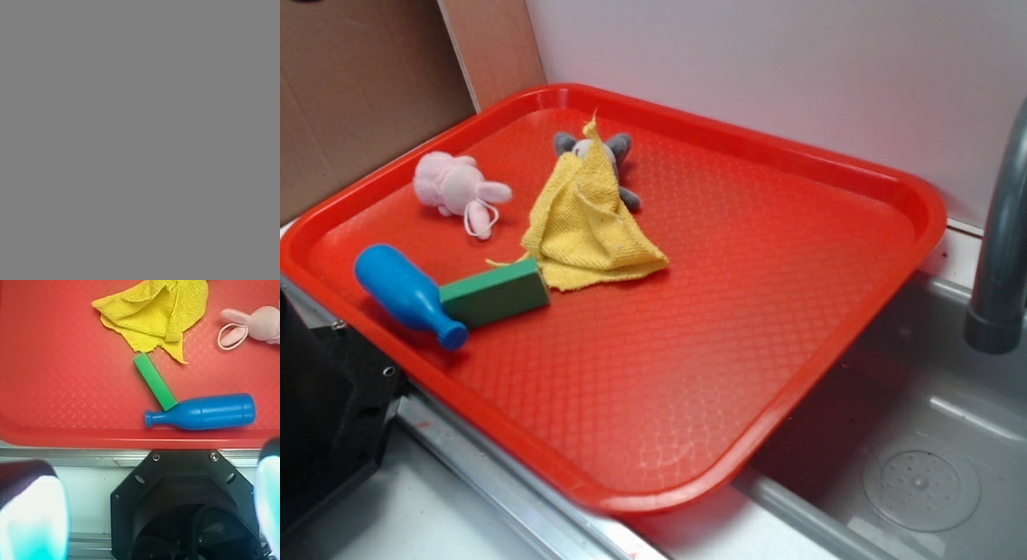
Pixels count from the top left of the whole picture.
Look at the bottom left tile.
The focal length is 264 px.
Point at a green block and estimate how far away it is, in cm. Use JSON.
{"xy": [154, 382], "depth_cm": 25.6}
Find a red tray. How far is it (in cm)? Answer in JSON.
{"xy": [2, 348], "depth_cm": 27.5}
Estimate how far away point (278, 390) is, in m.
0.28
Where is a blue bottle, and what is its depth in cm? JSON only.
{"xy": [200, 412], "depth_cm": 25.5}
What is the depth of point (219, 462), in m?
0.27
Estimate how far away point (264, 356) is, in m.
0.28
